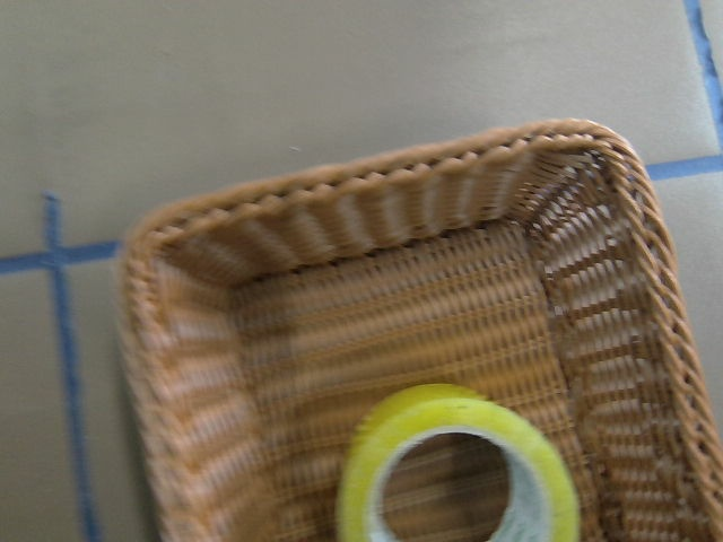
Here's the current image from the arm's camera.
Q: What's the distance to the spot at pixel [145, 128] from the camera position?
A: approx. 30.5 cm
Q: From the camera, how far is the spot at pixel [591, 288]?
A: approx. 26.9 cm
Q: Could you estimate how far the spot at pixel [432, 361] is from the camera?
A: approx. 29.1 cm
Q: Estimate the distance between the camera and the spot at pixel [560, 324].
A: approx. 28.9 cm
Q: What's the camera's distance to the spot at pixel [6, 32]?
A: approx. 30.7 cm
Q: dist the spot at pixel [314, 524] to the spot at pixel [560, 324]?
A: approx. 17.2 cm
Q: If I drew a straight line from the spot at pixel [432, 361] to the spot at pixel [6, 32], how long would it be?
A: approx. 31.4 cm
